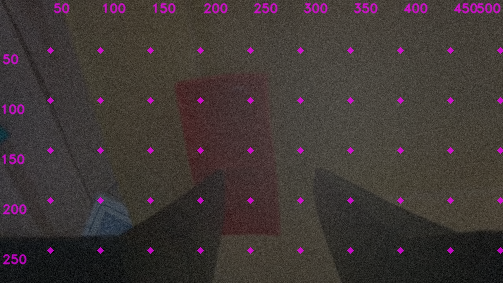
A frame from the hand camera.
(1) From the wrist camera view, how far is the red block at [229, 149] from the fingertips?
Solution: I estimate 2.8 cm.
